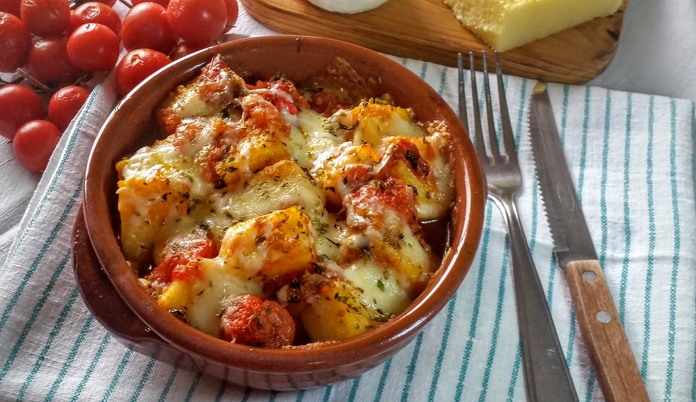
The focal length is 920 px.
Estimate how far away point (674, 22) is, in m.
0.60
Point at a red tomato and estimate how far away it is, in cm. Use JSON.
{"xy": [256, 321], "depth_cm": 33.8}
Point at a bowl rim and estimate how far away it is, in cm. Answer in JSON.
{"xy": [300, 355], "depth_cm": 33.6}
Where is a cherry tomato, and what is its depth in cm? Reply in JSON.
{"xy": [51, 62], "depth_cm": 50.8}
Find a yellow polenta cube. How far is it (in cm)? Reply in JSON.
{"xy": [271, 246], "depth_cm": 34.5}
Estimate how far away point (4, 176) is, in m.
0.48
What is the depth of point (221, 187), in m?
0.38
